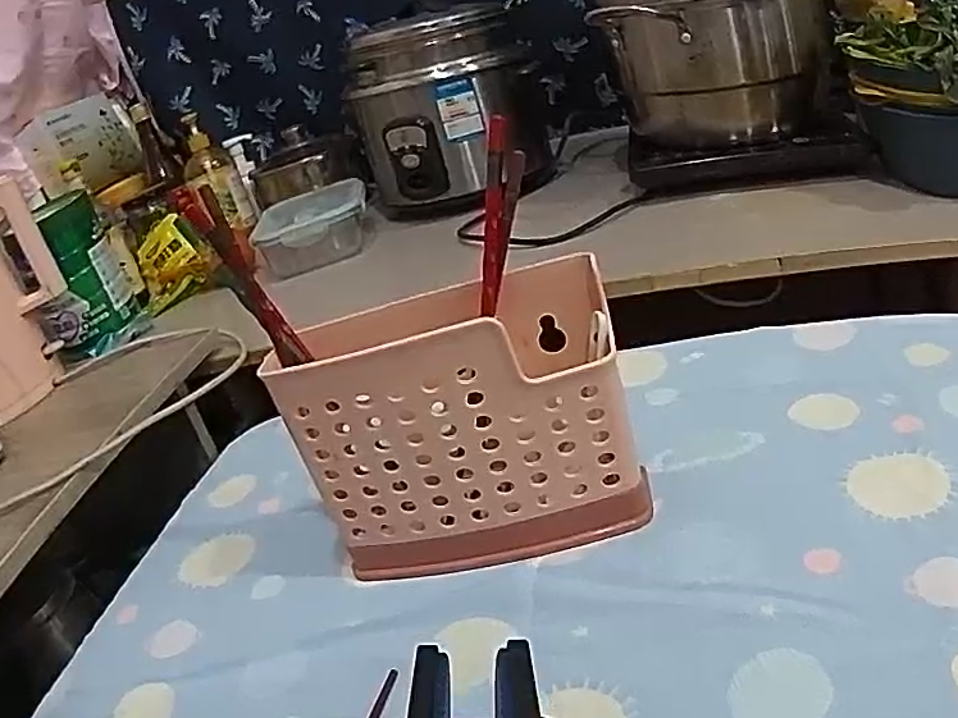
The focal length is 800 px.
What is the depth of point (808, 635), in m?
0.34
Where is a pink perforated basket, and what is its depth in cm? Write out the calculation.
Location: (457, 439)
Opposite edges: (309, 471), (623, 386)
Apparent size = √((623 − 309)² + (471 − 386)²) = 325 px
Physical size ≈ 18.0 cm
Distance = focal length × physical size / apparent size = 800 × 18.0 / 325 = 44.3 cm
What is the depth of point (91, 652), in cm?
49.8
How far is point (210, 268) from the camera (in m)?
1.02
